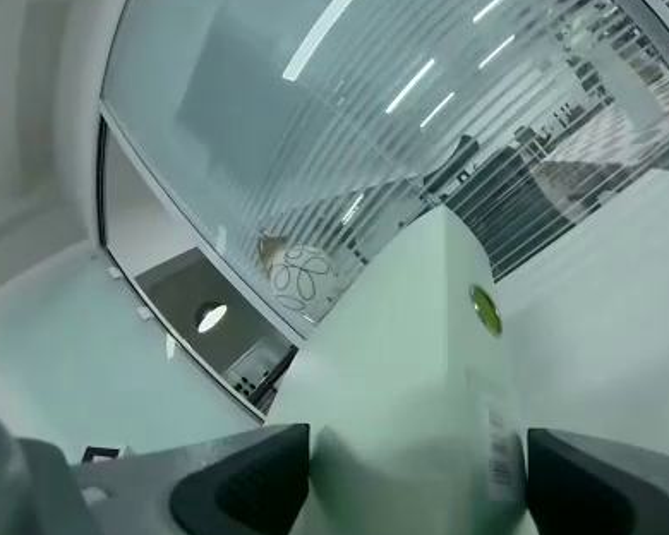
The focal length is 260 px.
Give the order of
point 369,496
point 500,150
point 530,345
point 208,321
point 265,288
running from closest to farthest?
point 369,496
point 530,345
point 500,150
point 265,288
point 208,321

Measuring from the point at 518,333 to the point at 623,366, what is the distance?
147mm

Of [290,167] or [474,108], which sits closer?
[474,108]

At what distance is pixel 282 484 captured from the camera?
0.062 m

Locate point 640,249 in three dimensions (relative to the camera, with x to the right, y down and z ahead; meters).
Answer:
(0.302, -0.033, 0.148)

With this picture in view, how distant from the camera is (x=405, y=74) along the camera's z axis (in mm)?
384

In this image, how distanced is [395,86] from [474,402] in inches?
19.35

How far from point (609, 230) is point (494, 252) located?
0.668 ft

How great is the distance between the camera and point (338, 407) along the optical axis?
93 millimetres

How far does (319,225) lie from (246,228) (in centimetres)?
23.6

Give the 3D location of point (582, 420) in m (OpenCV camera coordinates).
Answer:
(0.169, 0.108, 0.107)

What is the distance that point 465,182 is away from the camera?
1.296 ft

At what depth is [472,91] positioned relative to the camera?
0.339 metres

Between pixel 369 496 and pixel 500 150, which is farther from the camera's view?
pixel 500 150

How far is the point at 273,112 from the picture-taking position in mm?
541

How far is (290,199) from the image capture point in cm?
60.0

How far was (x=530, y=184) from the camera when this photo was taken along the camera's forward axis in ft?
1.102

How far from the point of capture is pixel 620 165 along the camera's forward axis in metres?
0.240

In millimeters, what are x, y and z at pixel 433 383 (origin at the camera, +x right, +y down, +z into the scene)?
(25, 30, 60)

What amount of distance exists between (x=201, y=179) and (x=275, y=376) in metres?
1.355

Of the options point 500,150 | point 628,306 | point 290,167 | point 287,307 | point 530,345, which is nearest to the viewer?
point 628,306

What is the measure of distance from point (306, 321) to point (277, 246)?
29.4 centimetres

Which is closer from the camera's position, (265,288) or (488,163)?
(488,163)
